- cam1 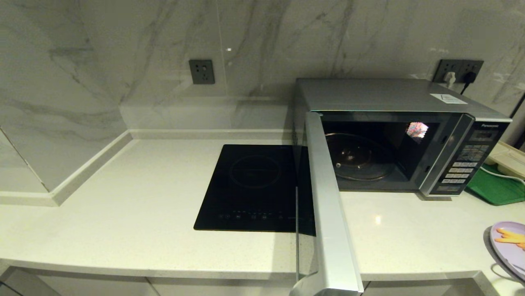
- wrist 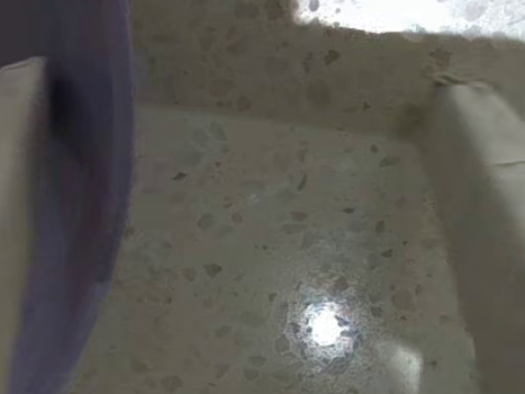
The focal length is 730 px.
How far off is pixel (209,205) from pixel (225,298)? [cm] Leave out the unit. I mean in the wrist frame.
2.0
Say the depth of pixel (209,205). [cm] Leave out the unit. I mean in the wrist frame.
13.7
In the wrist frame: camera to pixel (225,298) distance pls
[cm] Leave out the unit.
14.4
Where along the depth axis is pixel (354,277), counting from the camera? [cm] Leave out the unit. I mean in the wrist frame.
14.2
